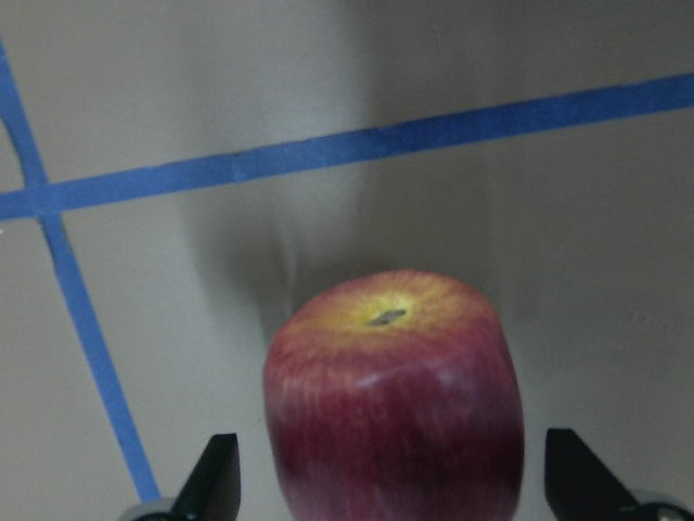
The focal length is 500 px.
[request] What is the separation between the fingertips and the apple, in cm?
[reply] 4.3 cm
